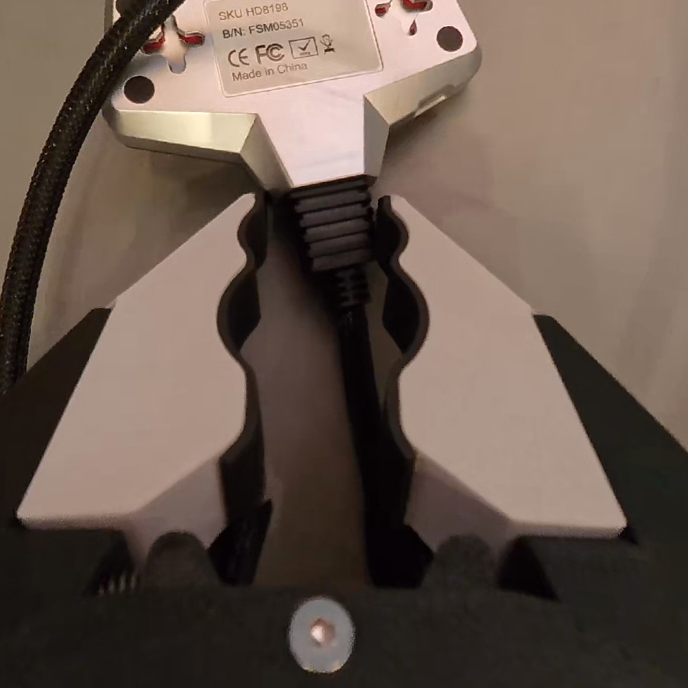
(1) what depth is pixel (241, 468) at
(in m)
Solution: 0.075 metres
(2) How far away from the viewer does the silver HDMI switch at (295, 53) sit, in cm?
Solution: 12.9 centimetres
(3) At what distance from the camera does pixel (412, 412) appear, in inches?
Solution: 3.1 inches
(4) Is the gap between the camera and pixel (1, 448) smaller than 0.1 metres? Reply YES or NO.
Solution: YES
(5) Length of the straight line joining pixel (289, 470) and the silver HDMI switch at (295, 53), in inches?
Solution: 4.2 inches
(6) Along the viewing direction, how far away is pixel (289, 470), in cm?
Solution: 15.1 centimetres
